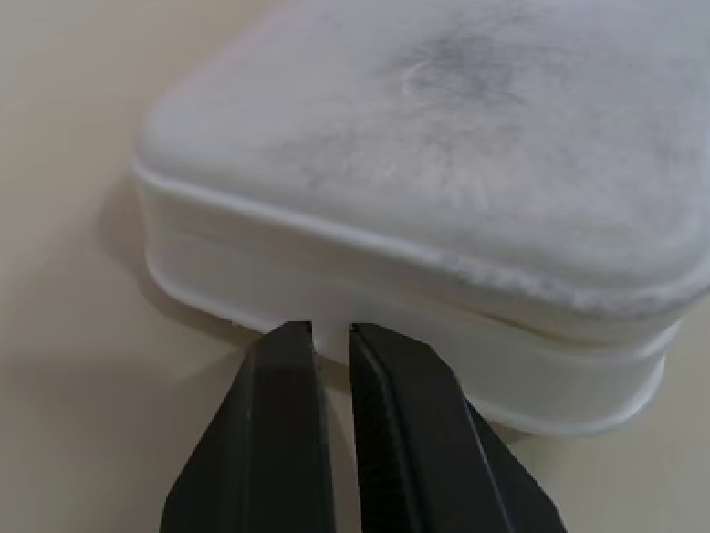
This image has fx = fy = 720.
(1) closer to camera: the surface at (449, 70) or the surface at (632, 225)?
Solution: the surface at (632, 225)
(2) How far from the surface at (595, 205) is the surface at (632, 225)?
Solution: roughly 0.5 cm
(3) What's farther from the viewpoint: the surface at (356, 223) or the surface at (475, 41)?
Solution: the surface at (475, 41)
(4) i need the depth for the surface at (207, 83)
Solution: roughly 11.1 cm
